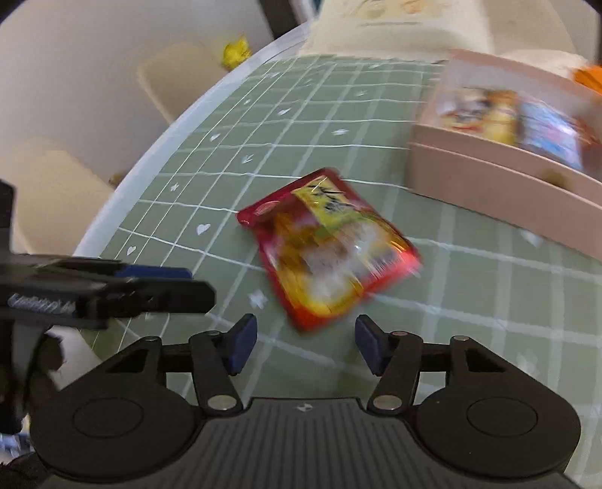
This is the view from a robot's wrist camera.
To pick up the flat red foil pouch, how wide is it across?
8.7 centimetres.
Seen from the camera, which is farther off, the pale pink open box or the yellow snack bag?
The yellow snack bag.
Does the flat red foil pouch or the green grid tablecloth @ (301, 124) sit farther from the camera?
The green grid tablecloth.
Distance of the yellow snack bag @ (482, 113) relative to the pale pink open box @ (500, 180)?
7.5 centimetres.
